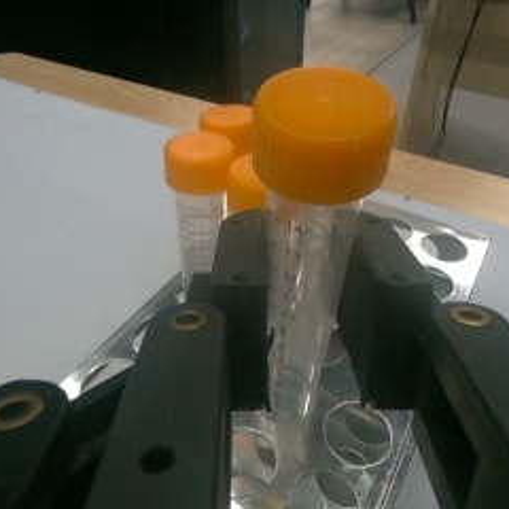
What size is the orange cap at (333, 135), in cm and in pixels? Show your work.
Physical span ≈ 1.9 cm
Opposite edges: (255, 135), (393, 135)
Span in pixels = 393 − 255 = 138 px
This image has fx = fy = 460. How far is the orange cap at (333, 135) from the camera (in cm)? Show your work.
Distance from the camera = focal length × physical span / span in pixels = 460 × 1.9 / 138 = 6.3 cm
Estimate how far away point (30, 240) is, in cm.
30.5
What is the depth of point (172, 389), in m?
0.06
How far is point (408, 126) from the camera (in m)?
1.52
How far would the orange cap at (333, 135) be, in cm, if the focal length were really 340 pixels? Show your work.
Distance from the camera = focal length × physical span / span in pixels = 340 × 1.9 / 138 = 4.7 cm
